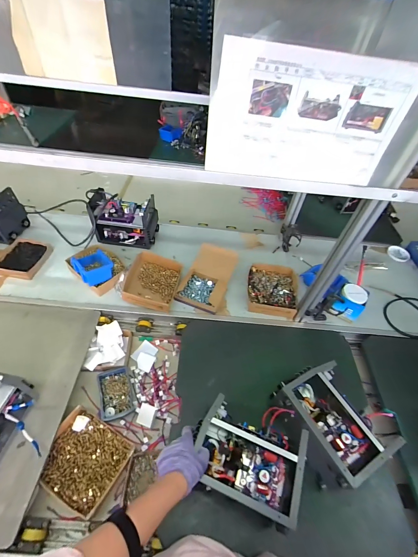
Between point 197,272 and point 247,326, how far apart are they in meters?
0.30

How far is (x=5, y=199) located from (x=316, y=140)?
1.19 m

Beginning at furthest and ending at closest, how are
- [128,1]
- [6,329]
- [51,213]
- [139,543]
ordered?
[51,213], [6,329], [128,1], [139,543]

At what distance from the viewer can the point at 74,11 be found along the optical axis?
2.439 ft

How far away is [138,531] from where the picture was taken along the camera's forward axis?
15.81 inches

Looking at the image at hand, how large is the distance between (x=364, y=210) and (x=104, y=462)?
0.95 m

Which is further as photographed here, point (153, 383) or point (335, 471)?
point (153, 383)

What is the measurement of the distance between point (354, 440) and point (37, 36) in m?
1.42

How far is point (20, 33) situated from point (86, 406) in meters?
1.16

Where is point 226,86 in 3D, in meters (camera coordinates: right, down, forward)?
(0.031, -0.349, 0.470)

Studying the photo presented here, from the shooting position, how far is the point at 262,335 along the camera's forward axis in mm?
960

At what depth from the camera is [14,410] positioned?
0.69 meters

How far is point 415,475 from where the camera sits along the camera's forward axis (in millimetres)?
741

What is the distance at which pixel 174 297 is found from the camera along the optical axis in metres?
1.00

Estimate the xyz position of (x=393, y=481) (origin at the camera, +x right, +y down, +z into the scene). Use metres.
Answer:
(0.518, 0.570, 0.725)

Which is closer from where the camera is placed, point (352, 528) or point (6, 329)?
point (352, 528)

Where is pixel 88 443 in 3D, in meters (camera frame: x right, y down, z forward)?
(-0.345, 0.474, 0.740)

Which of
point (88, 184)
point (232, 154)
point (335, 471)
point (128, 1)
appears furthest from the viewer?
point (88, 184)

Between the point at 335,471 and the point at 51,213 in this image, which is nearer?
the point at 335,471

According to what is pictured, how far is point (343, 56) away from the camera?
16.41 inches

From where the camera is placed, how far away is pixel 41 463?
66.3 centimetres

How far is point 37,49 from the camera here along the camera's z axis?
80.9 centimetres

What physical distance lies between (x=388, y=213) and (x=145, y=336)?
1970mm
